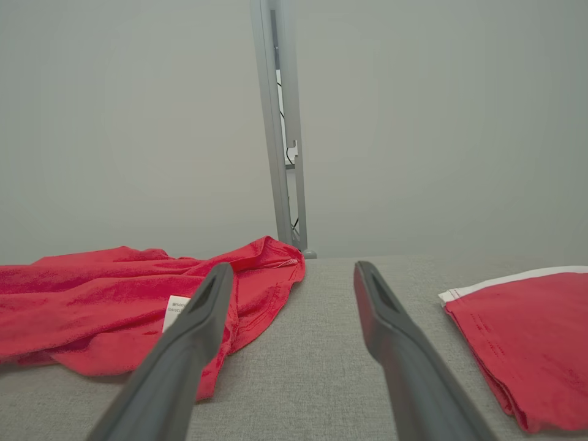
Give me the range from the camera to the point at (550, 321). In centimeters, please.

22 cm.

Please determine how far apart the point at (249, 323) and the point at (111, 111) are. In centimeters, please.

58 cm.

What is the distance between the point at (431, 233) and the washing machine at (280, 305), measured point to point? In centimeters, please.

I can't find the washing machine in this picture.

